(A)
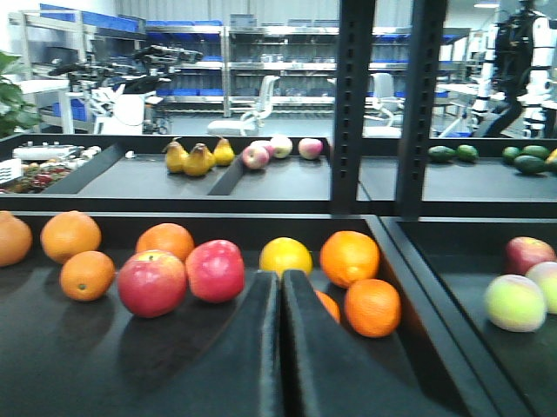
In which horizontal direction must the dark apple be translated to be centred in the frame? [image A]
Left
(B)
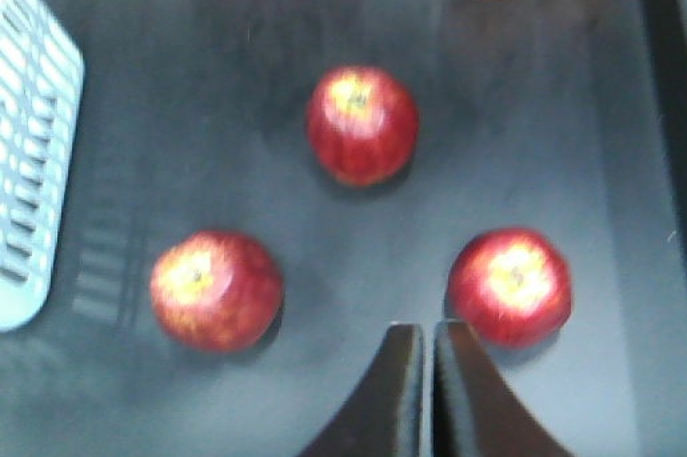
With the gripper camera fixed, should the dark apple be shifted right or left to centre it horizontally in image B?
Right
